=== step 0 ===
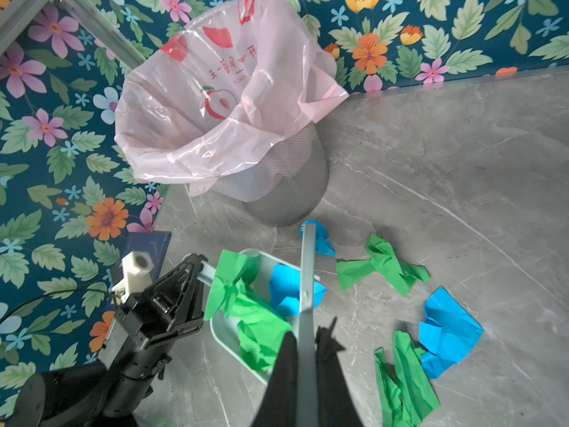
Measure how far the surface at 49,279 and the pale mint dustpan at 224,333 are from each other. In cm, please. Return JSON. {"answer_cm": 51.8}
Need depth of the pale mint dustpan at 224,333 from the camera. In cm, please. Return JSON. {"answer_cm": 32.1}
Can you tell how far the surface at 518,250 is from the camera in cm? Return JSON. {"answer_cm": 32.4}
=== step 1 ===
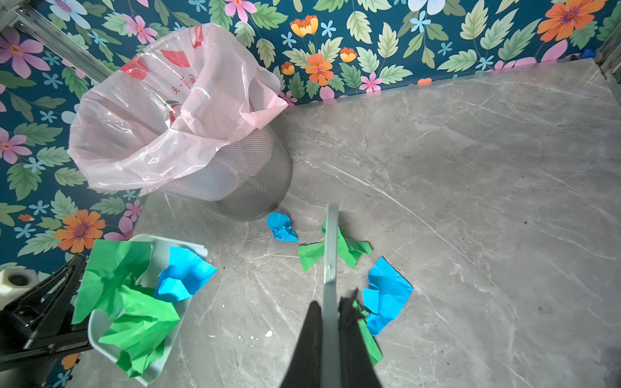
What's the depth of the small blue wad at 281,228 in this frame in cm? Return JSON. {"answer_cm": 44.2}
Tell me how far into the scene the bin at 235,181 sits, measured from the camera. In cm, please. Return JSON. {"answer_cm": 40.2}
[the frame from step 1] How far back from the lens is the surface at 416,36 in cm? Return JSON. {"answer_cm": 46.4}
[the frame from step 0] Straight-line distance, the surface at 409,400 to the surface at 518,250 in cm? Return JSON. {"answer_cm": 24.9}
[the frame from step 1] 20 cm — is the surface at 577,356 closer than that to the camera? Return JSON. {"answer": false}
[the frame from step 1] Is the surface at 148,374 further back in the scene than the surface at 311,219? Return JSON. {"answer": false}
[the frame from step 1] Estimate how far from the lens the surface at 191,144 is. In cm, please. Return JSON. {"answer_cm": 27.0}
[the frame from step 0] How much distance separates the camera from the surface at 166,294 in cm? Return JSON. {"answer_cm": 33.7}
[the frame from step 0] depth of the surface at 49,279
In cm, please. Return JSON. {"answer_cm": 58.0}
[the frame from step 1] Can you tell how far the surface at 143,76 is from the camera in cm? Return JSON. {"answer_cm": 39.9}
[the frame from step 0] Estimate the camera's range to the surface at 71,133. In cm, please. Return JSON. {"answer_cm": 58.7}
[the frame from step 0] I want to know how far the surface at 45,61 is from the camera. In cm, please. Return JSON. {"answer_cm": 54.1}
